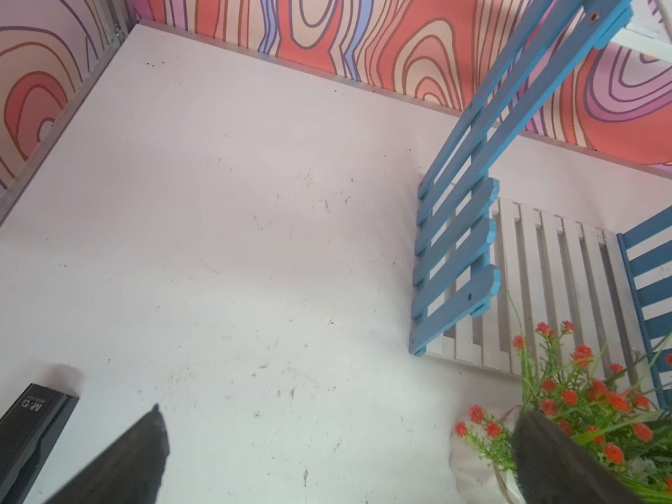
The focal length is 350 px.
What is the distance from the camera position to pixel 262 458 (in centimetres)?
31.1

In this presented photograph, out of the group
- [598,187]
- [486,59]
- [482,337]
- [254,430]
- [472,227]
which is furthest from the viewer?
[598,187]

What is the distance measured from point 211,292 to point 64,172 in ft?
0.669

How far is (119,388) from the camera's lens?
1.014 feet

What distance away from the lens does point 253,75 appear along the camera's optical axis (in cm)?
49.0

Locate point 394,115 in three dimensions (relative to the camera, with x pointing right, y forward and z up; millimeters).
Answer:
(87, 515, 190)

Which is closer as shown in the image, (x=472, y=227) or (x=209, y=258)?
(x=472, y=227)

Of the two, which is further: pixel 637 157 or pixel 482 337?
pixel 637 157

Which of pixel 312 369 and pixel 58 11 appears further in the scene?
pixel 58 11

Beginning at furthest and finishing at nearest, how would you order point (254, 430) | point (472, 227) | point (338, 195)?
1. point (338, 195)
2. point (254, 430)
3. point (472, 227)

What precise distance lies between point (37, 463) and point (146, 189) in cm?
24.1

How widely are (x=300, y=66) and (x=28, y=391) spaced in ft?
1.589

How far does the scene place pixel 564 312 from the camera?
0.423m

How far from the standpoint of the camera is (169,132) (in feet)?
1.386

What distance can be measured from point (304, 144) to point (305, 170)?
1.55 inches

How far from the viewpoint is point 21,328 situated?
1.019ft

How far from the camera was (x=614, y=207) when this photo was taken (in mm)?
530

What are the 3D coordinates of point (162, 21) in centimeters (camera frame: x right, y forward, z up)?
(-26.0, 51.1, 32.3)

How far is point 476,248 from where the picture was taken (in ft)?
0.856

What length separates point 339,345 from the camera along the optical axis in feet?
1.189

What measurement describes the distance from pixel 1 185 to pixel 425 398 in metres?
0.507

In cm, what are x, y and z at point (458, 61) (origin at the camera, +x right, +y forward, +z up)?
(18.4, 51.3, 26.8)

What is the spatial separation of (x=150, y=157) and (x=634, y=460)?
49.9 cm
